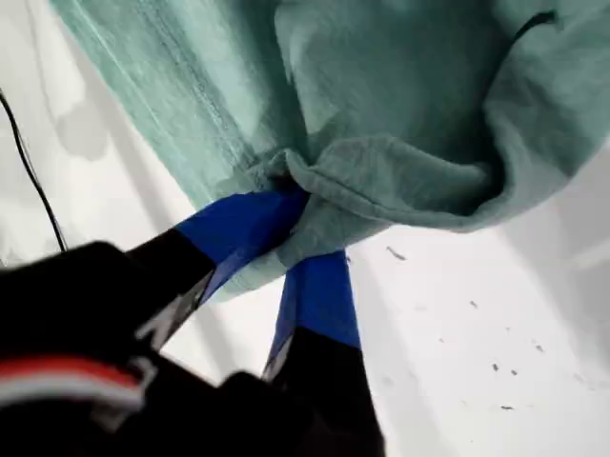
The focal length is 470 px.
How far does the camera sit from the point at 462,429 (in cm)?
27.8

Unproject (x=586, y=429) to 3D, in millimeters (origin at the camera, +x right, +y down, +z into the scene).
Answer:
(140, 99, 231)

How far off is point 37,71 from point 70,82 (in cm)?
4.2

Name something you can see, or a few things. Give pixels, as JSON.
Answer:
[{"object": "tshirt", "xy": [400, 86]}]

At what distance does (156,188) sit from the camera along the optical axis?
14.72 inches

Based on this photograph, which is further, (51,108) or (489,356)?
(51,108)

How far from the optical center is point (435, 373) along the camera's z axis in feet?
0.889

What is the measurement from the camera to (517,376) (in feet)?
0.789

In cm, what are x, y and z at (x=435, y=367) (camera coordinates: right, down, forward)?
(7.6, 7.9, 26.8)

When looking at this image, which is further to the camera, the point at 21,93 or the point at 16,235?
the point at 16,235

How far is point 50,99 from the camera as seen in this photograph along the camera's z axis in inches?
15.79

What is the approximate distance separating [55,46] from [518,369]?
0.390 metres

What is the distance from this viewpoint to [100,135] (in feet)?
1.262

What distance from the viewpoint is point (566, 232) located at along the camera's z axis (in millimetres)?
195

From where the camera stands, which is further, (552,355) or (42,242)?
(42,242)

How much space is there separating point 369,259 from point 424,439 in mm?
126

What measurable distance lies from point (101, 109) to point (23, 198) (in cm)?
21.9

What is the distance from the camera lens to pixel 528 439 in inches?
10.01
